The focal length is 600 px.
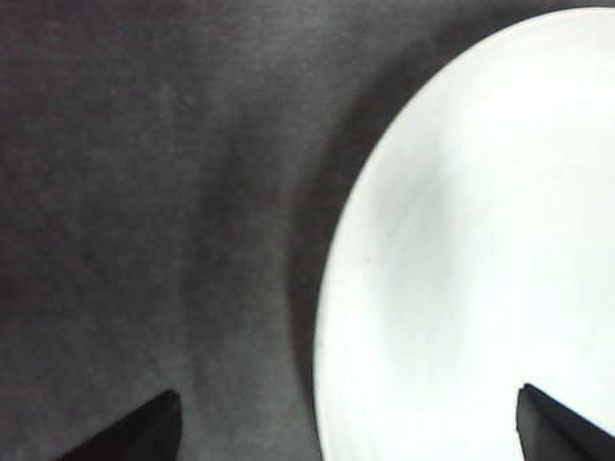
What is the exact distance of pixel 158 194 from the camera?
0.546 ft

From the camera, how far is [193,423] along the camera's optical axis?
0.165 meters

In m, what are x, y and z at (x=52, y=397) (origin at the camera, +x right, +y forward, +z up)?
(-0.064, 0.156, -0.042)

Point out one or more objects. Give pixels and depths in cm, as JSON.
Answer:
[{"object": "desk", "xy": [90, 180], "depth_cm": 16.3}]

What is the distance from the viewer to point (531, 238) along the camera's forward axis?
7.56 inches

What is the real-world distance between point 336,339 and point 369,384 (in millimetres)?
19

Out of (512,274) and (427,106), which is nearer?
(427,106)

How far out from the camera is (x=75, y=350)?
0.520 ft

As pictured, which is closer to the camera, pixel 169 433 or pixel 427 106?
pixel 169 433

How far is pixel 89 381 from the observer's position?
0.521ft

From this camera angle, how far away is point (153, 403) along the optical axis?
114 mm

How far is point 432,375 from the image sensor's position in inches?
7.03

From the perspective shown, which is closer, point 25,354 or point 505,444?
point 25,354

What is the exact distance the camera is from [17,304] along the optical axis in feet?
0.512

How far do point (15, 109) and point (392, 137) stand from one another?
9.5 cm

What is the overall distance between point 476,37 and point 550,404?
5.20 inches

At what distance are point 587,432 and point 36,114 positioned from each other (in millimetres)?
145

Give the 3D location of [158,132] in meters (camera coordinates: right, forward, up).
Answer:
(-0.040, 0.168, 0.026)
